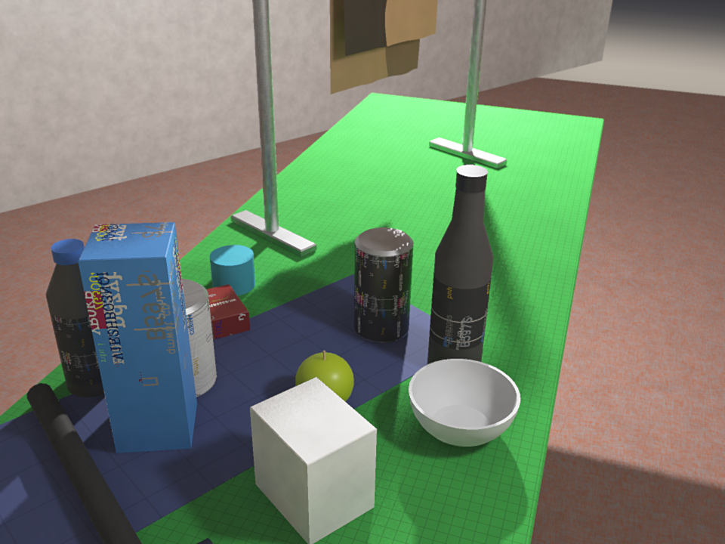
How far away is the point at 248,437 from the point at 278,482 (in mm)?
107

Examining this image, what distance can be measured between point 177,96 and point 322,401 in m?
2.966

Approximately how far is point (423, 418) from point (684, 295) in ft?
7.032

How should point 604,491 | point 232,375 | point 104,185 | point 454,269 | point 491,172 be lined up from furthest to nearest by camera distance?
point 104,185, point 604,491, point 491,172, point 232,375, point 454,269

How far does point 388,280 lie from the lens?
82.3cm

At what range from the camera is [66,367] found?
2.508ft

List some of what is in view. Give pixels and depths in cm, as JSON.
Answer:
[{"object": "cylinder", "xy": [233, 268], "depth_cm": 93.7}, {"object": "bottle", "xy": [462, 274], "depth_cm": 74.7}]

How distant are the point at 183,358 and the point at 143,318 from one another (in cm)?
6.9

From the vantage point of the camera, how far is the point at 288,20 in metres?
3.566

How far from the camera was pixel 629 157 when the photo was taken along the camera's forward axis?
370.3cm

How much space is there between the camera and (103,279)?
61.3cm

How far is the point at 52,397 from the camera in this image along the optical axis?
2.434 ft

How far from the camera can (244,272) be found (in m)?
0.947

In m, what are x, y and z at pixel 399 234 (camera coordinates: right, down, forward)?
(0.042, -0.042, 0.844)

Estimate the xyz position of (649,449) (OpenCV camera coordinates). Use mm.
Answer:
(733, 452, 1902)

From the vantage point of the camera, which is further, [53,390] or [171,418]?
[53,390]

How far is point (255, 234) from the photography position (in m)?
1.108

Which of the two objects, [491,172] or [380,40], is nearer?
[380,40]
